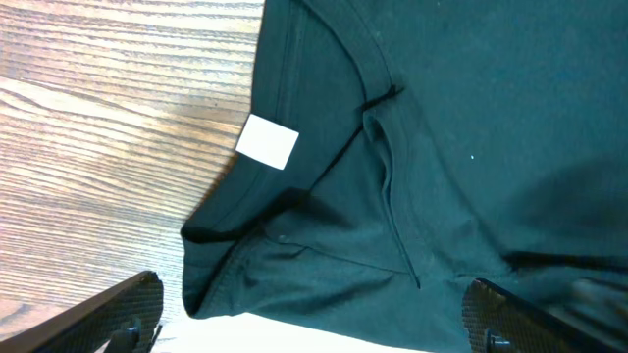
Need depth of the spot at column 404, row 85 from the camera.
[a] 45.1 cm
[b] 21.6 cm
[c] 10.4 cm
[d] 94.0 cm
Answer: b
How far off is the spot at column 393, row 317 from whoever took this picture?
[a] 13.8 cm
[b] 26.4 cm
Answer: b
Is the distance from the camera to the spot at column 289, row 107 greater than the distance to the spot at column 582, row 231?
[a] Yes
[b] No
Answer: b
